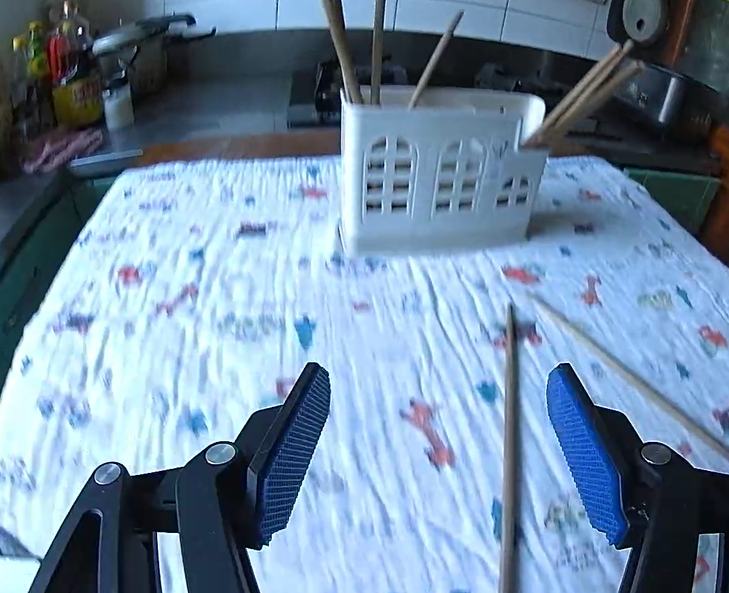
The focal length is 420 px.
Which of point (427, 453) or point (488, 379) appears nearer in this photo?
point (427, 453)

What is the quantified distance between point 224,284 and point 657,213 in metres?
0.572

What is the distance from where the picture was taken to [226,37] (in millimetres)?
920

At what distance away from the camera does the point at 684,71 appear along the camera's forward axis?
90.4 centimetres

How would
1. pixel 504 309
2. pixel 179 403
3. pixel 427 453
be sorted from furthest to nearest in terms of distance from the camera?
pixel 504 309, pixel 179 403, pixel 427 453

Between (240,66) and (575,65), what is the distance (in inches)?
40.75

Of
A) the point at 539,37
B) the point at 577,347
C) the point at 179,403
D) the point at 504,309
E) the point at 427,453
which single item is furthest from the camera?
the point at 539,37

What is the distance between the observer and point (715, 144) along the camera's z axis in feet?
2.655

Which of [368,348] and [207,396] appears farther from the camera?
[368,348]

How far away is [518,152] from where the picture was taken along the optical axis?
335 millimetres

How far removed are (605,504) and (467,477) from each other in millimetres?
183

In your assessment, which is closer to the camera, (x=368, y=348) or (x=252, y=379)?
(x=252, y=379)

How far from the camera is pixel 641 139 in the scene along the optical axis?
0.806 metres

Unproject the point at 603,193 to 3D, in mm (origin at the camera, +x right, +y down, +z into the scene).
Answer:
(342, -147, 516)

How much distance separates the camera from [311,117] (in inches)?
28.17

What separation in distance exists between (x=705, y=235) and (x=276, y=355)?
1.229 m

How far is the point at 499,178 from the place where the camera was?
1.151ft

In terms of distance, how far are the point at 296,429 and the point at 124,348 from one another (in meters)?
0.271

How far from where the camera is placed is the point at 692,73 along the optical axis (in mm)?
876

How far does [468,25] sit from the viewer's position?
3.252 feet

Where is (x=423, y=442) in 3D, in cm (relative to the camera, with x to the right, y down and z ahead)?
(3.5, 9.2, 24.9)

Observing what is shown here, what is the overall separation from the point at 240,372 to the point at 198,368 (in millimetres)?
34

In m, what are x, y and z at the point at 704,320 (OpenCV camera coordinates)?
(0.339, 0.032, 0.317)
